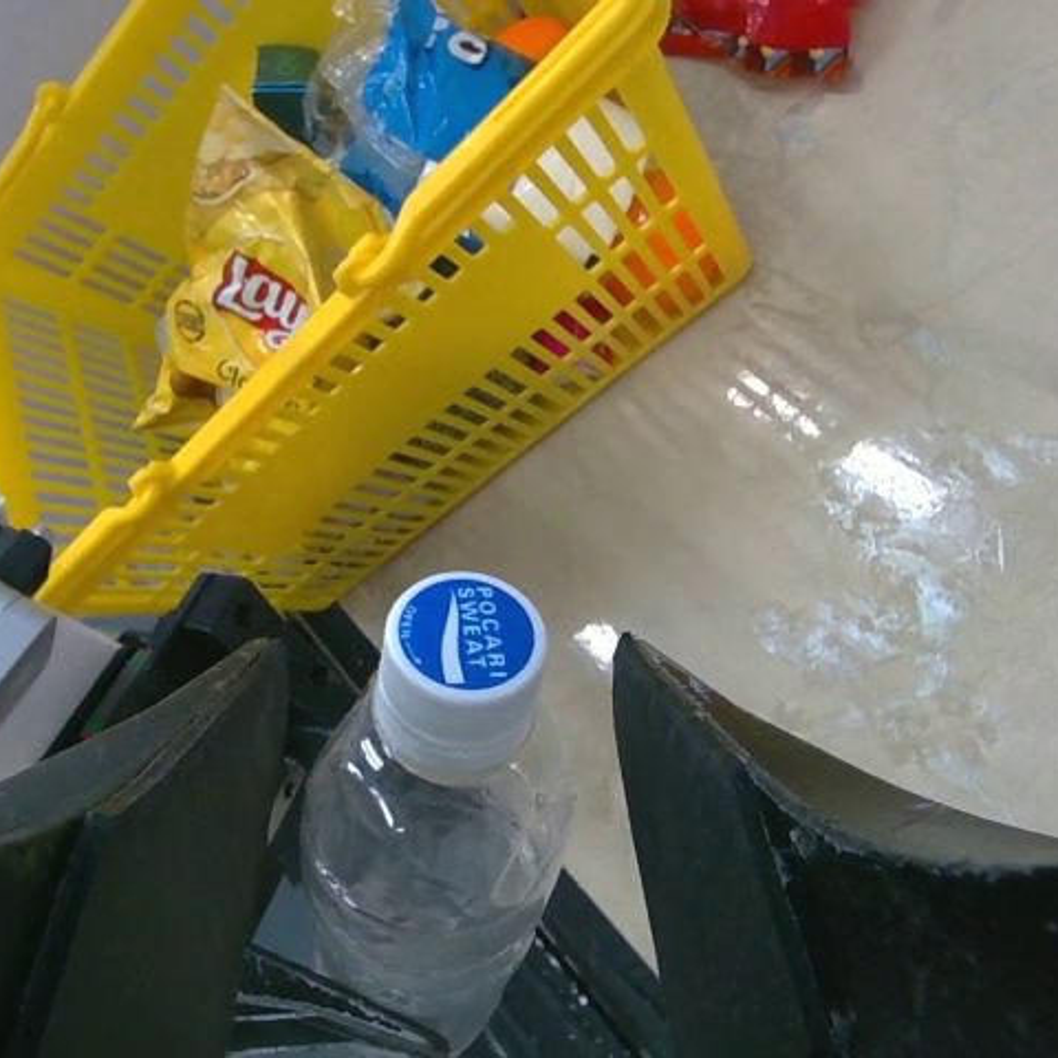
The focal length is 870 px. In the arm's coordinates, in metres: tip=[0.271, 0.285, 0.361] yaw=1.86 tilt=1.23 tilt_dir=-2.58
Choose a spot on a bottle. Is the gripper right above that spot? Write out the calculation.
Bottle: at (395, 843)
Spot straight below the gripper: (881, 731)
Offset right in the picture: about -0.048 m
Offset up in the picture: about -0.037 m
Picture right, in the arm's axes = (cos(yaw), sin(yaw)) = (cos(1.86), sin(1.86)) = (-0.285, 0.958)
Picture up, in the arm's axes = (-sin(yaw), cos(yaw)) = (-0.958, -0.285)
Move = offset right * picture right + offset up * picture up = -0.048 * (-0.285, 0.958) + (-0.037) * (-0.958, -0.285) = (0.049, -0.035) m
Target = tip + move = (0.271, 0.285) + (0.049, -0.035) = (0.320, 0.250) m
Distance to move = sqrt(0.049^2 + (-0.035)^2) = 0.060 m
Lined up (within 0.02 m)? 0.060 >= 0.02, so no
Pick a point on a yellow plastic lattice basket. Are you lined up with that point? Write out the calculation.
Yellow plastic lattice basket: at (452, 347)
Spot straight below the gripper: (881, 731)
Offset right in the picture: about -0.142 m
Offset up in the picture: about 0.182 m
Picture right, in the arm's axes = (cos(yaw), sin(yaw)) = (cos(1.86), sin(1.86)) = (-0.285, 0.958)
Picture up, in the arm's axes = (-sin(yaw), cos(yaw)) = (-0.958, -0.285)
Move = offset right * picture right + offset up * picture up = -0.142 * (-0.285, 0.958) + 0.182 * (-0.958, -0.285) = (-0.134, -0.188) m
Target = tip + move = (0.271, 0.285) + (-0.134, -0.188) = (0.137, 0.097) m
Distance to move = sqrt((-0.134)^2 + (-0.188)^2) = 0.231 m
Lined up (within 0.02 m)? 0.231 >= 0.02, so no
